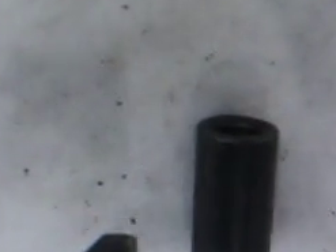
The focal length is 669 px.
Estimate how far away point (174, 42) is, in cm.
14.6
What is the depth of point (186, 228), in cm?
15.9
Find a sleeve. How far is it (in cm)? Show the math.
Pixel: (231, 202)
Opposite edges: (192, 200), (272, 203)
Size in the image = sqrt((272 - 192)**2 + (203 - 200)**2) = 80 px
Real size ~ 1.8 cm
Depth = focal length * real size / size in the image = 669 * 1.8 / 80 = 15.1 cm
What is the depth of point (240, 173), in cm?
14.1
